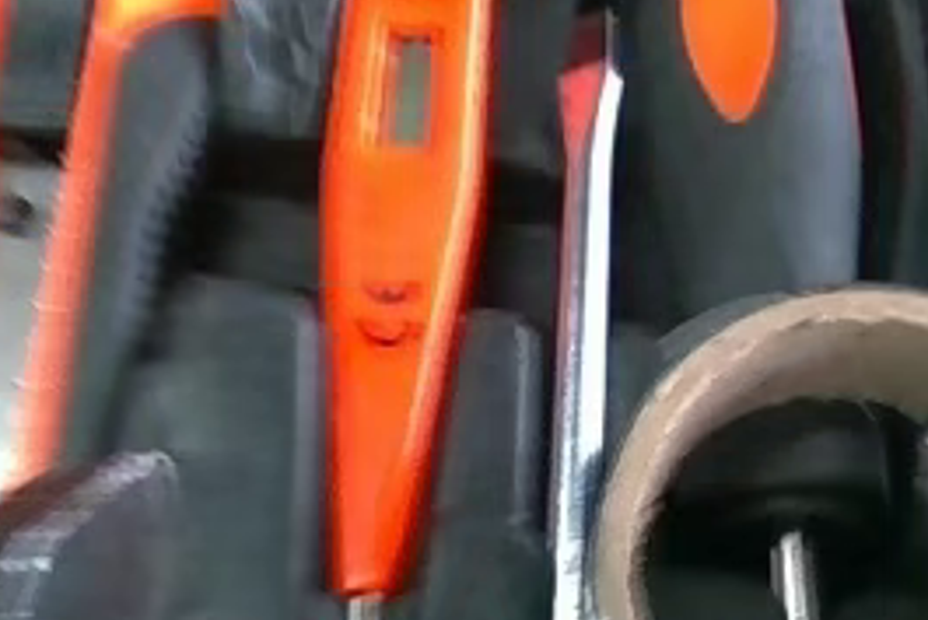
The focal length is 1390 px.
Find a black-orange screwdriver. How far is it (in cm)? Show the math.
Location: (404, 152)
Opposite edges: (324, 305), (460, 314)
Size in pixels = √((460 - 324)² + (314 - 305)²) = 136 px
Physical size ≈ 1.4 cm
Distance from the camera = focal length · physical size / size in pixels = 1390 · 1.4 / 136 = 14.3 cm
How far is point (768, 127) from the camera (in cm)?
15.1
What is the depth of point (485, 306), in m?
0.153
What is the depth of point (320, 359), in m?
0.143
